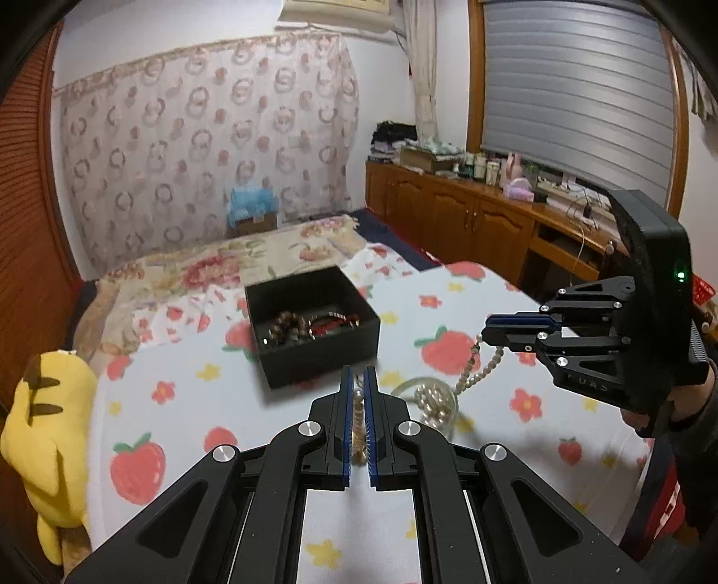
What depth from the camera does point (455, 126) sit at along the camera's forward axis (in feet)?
5.535

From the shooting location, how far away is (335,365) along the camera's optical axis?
0.294 metres

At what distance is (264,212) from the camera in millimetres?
1808

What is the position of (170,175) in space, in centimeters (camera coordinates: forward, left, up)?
(142.9, 130.4, 90.3)

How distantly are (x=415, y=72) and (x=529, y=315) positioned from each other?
2.332 meters

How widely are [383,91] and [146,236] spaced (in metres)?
2.212

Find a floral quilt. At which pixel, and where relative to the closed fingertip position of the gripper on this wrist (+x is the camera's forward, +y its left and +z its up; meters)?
(225, 261), offset (0.974, 0.588, 0.230)

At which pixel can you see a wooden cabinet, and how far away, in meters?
(471, 220), 1.439 meters

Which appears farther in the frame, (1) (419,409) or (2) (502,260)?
(2) (502,260)

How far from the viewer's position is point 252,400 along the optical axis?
0.262 m

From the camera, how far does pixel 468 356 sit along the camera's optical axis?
1.042 feet

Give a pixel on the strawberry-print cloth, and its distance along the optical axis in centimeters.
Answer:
[180, 360], 29.7 centimeters

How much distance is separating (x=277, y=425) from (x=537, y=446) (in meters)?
0.265

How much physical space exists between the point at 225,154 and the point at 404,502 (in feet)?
6.912

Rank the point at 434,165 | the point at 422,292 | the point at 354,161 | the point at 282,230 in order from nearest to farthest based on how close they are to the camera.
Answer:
the point at 422,292
the point at 282,230
the point at 434,165
the point at 354,161

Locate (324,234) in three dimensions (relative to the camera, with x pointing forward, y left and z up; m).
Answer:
(1.327, 0.170, 0.350)

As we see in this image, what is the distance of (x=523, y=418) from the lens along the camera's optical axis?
0.795 ft

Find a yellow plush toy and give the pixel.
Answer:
(50, 440)

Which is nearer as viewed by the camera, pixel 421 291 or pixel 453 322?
pixel 453 322

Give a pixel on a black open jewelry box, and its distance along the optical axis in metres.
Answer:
(314, 324), 0.339 metres

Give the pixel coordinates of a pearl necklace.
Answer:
(471, 378)

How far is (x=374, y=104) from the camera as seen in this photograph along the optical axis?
1.855 m

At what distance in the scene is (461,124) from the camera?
1.632 metres
